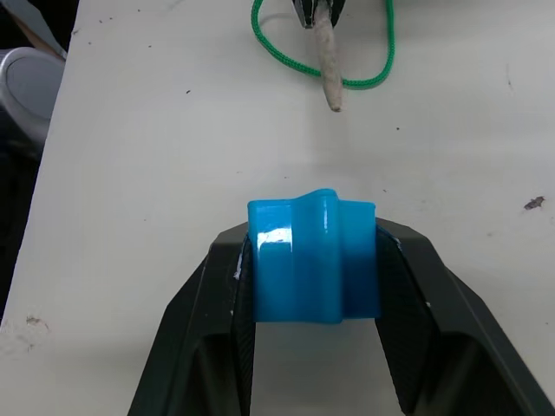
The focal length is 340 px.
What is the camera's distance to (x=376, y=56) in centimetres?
12.6

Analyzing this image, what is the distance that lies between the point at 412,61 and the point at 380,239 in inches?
3.13

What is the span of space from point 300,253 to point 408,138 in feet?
0.209

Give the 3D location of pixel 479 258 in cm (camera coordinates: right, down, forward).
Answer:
(6.0, 1.6, 10.0)

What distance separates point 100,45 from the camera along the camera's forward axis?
0.141 meters

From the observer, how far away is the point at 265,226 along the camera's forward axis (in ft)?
0.270

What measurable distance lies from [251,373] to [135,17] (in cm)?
15.1

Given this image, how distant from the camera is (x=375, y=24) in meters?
0.132

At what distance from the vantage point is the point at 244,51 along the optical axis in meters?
0.134

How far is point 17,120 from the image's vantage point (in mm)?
301

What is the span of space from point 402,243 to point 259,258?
0.107 feet

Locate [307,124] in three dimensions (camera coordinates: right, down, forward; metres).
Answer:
(0.011, -0.029, 0.120)

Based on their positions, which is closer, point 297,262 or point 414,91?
point 297,262

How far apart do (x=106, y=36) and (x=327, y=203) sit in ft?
0.421

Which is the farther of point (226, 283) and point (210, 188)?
point (210, 188)

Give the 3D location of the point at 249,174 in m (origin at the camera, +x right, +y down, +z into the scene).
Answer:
(-0.010, -0.010, 0.116)

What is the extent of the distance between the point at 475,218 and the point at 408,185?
2.2 cm

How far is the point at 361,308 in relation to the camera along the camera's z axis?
0.078 meters

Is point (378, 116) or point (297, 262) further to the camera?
point (378, 116)

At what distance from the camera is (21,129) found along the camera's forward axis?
0.305 metres

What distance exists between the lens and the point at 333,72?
4.66 inches
